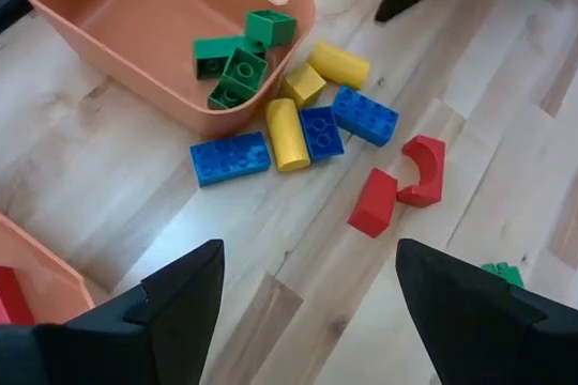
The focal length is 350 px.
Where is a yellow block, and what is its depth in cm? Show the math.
Location: (340, 65)
Edge pixels: (311, 53), (366, 78)
Apparent span = √((366 - 311)² + (78 - 53)²) = 60 px
Real span ≈ 5.8 cm
Depth = focal length · real span / apparent span = 350 · 5.8 / 60 = 33.8 cm
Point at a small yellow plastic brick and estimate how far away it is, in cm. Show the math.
Location: (304, 83)
Edge pixels: (291, 73), (316, 98)
Apparent span = √((316 - 291)² + (98 - 73)²) = 35 px
Real span ≈ 3.3 cm
Depth = focal length · real span / apparent span = 350 · 3.3 / 35 = 33.0 cm
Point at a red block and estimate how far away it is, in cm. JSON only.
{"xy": [371, 215], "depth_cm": 30.3}
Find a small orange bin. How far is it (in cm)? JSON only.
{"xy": [131, 35], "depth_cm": 32.8}
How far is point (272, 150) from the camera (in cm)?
32.5
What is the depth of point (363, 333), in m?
0.299
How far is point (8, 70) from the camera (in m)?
0.301
